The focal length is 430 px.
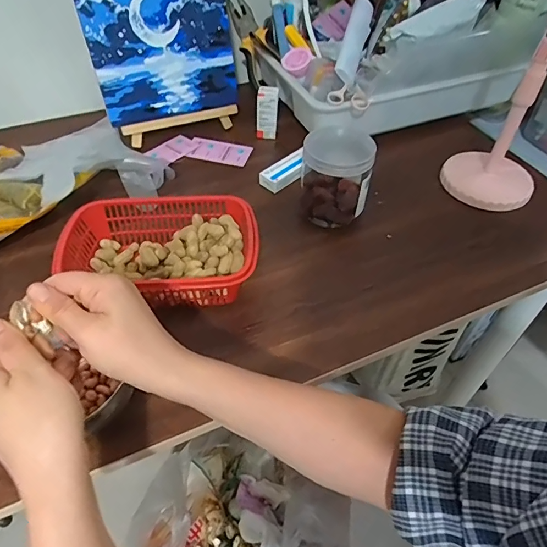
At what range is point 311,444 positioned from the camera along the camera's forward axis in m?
0.331

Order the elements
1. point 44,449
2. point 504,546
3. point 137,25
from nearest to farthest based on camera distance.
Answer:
1. point 44,449
2. point 504,546
3. point 137,25

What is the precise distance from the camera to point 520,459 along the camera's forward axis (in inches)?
10.98

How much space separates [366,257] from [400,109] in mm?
287

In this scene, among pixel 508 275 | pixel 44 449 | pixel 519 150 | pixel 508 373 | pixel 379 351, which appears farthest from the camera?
pixel 508 373

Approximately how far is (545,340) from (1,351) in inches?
52.26

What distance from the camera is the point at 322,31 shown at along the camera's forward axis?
660 millimetres

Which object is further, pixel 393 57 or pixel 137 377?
pixel 393 57

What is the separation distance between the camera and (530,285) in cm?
50.4

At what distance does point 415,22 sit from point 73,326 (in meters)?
0.529

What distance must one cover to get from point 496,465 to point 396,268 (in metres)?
0.264

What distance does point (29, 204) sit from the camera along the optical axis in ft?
1.736

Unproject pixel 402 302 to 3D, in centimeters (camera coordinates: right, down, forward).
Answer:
(14.3, 3.3, 47.7)

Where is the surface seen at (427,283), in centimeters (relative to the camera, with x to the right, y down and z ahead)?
(17.9, 1.2, 50.0)

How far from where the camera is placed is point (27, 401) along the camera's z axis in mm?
253

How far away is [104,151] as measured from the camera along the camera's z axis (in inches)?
25.91

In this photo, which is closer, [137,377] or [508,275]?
[137,377]

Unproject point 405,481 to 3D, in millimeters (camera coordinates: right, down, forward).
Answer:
(96, 151, 311)

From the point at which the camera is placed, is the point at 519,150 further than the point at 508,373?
No

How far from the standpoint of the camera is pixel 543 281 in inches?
19.85

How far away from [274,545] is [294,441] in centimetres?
47.2

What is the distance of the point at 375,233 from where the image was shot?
0.554 metres

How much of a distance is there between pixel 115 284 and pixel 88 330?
0.036 m
